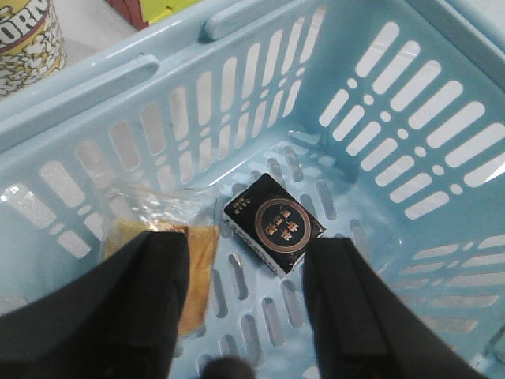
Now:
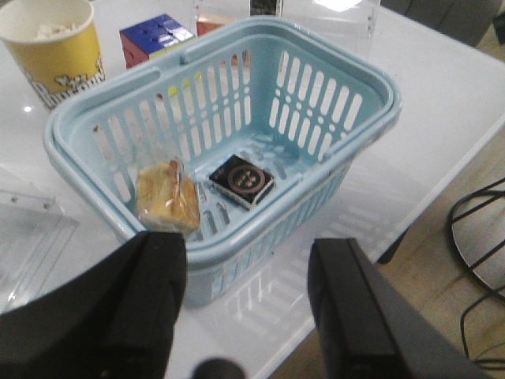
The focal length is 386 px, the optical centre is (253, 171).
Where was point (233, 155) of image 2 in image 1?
[263, 174]
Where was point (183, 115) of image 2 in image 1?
[191, 127]
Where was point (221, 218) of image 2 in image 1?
[234, 287]
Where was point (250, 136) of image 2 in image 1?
[285, 133]
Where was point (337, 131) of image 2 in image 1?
[445, 177]
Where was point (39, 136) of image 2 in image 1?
out of view
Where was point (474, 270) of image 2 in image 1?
hidden
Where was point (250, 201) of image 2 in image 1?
[286, 270]
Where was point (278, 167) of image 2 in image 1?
[325, 196]
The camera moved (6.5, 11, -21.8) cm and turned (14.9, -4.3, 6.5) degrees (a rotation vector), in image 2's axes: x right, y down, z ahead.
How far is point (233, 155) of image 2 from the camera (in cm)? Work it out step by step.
Same point in image 1: (263, 174)
Lens distortion: small
Without the rotation = (263, 174) rotated by (-14.9, 4.3, -6.5) degrees = (299, 274)
Shift in y = 274 - 155 = 119 px
Pixels from centre = 274 - 171 = 103 px
Depth = (focal length * move down - pixels from centre * move ahead) / shift = (386 * 11 - 103 * (-21.8)) / 119 = (4246 - (-2245.4)) / 119 = 6491.4 / 119 = 54.5 cm
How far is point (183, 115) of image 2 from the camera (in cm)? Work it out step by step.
Same point in image 1: (191, 127)
Lens distortion: small
Without the rotation = (191, 127) rotated by (-14.9, 4.3, -6.5) degrees = (221, 233)
Shift in y = 233 - 115 = 118 px
Pixels from centre = 233 - 171 = 62 px
Depth = (focal length * move down - pixels from centre * move ahead) / shift = (386 * 11 - 62 * (-21.8)) / 118 = (4246 - (-1351.6)) / 118 = 5597.6 / 118 = 47.4 cm
